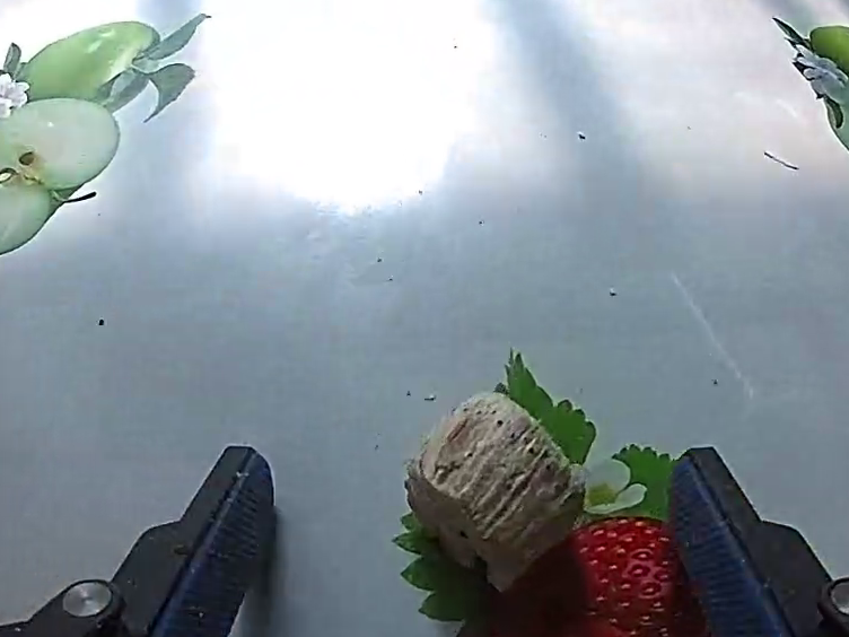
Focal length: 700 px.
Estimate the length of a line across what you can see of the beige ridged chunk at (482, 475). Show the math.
Real size ≈ 2.6 cm
Edges: (436, 427), (551, 549)
Size in the image = √((551 - 436)² + (549 - 427)²) = 168 px
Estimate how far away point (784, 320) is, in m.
0.15
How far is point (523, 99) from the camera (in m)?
0.18
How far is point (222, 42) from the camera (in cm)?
18.7
